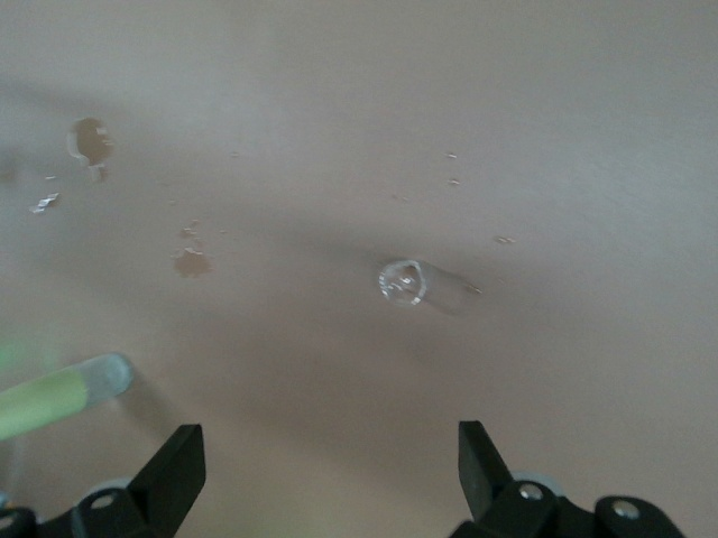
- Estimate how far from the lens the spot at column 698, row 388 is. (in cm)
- Around 44.3 cm
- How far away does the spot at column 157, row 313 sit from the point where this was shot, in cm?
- Around 69.5 cm
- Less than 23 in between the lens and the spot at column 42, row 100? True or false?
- False
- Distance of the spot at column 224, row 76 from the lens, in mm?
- Around 600 mm
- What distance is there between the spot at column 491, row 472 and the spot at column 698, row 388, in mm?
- Around 458 mm
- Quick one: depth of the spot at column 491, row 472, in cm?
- Around 11.5 cm
